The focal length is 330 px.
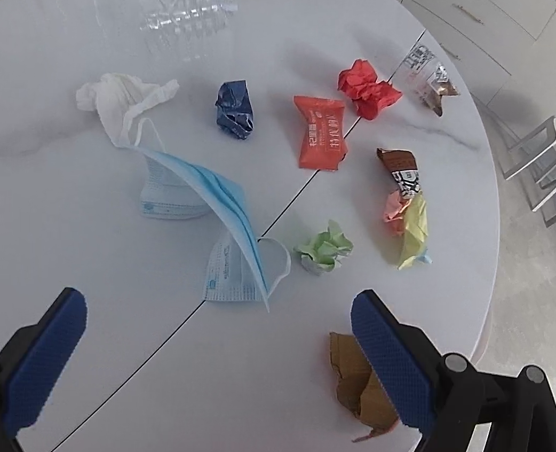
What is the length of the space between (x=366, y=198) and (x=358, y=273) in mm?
77

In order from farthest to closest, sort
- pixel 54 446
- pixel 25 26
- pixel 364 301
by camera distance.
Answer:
pixel 25 26, pixel 54 446, pixel 364 301

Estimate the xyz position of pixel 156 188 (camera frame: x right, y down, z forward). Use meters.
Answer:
(-0.103, -0.032, 0.266)

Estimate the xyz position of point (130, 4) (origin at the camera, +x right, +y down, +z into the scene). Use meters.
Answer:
(-0.207, -0.334, 0.374)

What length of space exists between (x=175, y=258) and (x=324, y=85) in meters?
0.27

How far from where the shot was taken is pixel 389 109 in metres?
0.38

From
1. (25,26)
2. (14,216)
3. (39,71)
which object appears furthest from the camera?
(25,26)

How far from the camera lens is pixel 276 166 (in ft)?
1.00

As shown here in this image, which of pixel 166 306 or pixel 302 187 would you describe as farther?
pixel 302 187

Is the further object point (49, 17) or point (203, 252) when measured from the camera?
point (49, 17)

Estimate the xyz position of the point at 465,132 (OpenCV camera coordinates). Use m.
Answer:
(0.274, -0.124, 0.403)

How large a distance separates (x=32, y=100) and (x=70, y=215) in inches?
6.66

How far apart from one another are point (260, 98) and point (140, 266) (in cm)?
21.6

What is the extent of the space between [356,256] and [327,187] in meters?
0.07

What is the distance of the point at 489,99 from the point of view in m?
1.68

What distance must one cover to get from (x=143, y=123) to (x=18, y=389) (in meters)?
0.29

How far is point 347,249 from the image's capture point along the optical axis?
255 millimetres

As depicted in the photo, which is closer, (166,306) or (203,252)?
(166,306)

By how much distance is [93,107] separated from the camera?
0.28 metres

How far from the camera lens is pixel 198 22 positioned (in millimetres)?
338

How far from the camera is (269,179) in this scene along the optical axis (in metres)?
0.30

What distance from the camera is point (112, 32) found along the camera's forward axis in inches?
13.45

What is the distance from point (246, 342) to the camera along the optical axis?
9.42 inches
